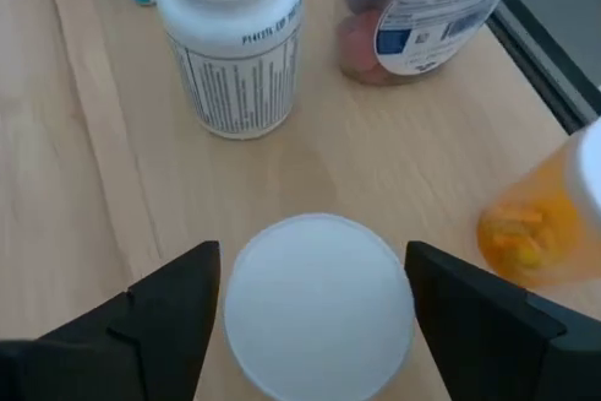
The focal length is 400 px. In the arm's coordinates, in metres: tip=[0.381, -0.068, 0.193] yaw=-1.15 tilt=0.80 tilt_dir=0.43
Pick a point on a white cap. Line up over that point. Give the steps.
White cap: at (320, 309)
Going straight down, the gripper lands at: (317, 255)
Offset right in the image ~ -0.001 m
Offset up in the image ~ -0.015 m
Image right, in the arm's axes = (cos(yaw), sin(yaw)) = (cos(-1.15), sin(-1.15)) = (0.408, -0.913)
Image up, in the arm's axes = (-sin(yaw), cos(yaw)) = (0.913, 0.408)
Move = offset right * image right + offset up * image up = -0.001 * (0.408, -0.913) + (-0.015) * (0.913, 0.408) = (-0.014, -0.005) m
New position = tip + move = (0.381, -0.068) + (-0.014, -0.005) = (0.367, -0.073) m
Distance to move = sqrt((-0.014)**2 + (-0.005)**2) = 0.015 m
Lined up before the move (within 0.02 m)? 0.015 < 0.02, so yes
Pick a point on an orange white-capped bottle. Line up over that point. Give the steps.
Orange white-capped bottle: at (578, 226)
Going straight down, the gripper lands at: (317, 255)
Offset right in the image ~ 0.077 m
Offset up in the image ~ 0.010 m
Image right, in the arm's axes = (cos(yaw), sin(yaw)) = (cos(-1.15), sin(-1.15)) = (0.408, -0.913)
Image up, in the arm's axes = (-sin(yaw), cos(yaw)) = (0.913, 0.408)
Move = offset right * image right + offset up * image up = 0.077 * (0.408, -0.913) + 0.010 * (0.913, 0.408) = (0.041, -0.066) m
New position = tip + move = (0.381, -0.068) + (0.041, -0.066) = (0.422, -0.134) m
Distance to move = sqrt(0.041**2 + (-0.066)**2) = 0.078 m
Lined up before the move (within 0.02 m)? 0.078 >= 0.02, so no
